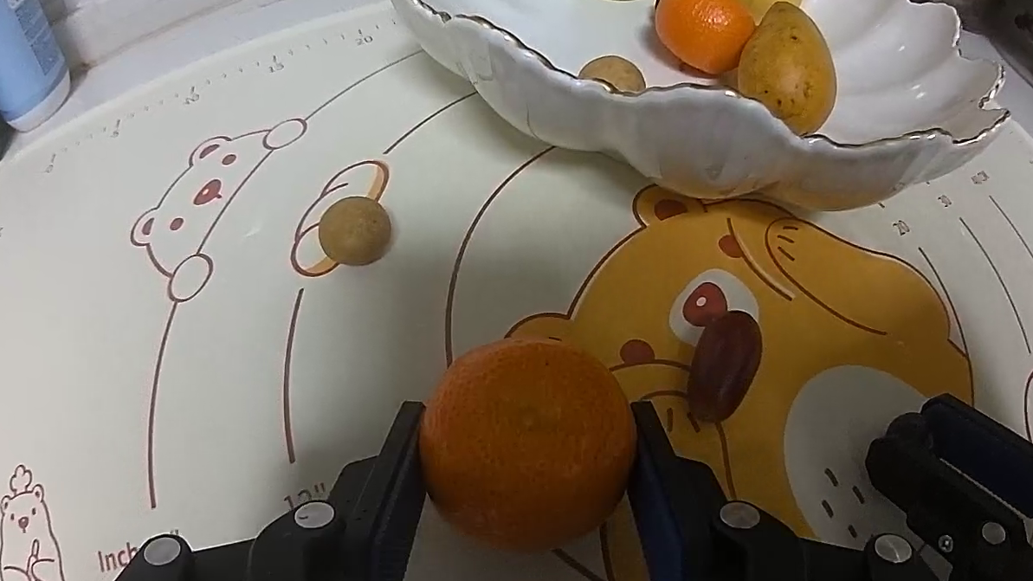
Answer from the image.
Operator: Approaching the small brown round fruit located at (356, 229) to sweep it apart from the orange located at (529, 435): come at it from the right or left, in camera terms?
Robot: Right
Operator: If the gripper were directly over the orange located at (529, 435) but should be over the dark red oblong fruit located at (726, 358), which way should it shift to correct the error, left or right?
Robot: Right
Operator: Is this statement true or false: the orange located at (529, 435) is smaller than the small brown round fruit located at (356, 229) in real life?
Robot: False
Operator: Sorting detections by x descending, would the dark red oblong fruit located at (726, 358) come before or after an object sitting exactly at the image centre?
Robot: Before
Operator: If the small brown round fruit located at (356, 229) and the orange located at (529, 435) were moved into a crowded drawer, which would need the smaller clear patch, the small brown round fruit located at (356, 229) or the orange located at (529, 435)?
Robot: The small brown round fruit
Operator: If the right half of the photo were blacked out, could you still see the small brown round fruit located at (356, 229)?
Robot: Yes
